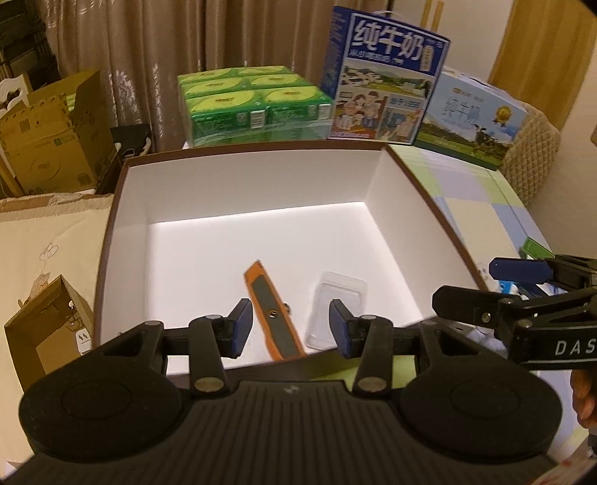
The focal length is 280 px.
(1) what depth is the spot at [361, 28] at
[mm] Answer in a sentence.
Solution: The spot at [361, 28] is at a depth of 367 mm.
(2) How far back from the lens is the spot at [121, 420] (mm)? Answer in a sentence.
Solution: The spot at [121, 420] has a depth from the camera of 41 mm.
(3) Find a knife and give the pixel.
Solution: [270, 313]
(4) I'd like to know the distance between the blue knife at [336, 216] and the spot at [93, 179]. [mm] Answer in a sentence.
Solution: I can't answer that: there isn't a blue knife in the photo.
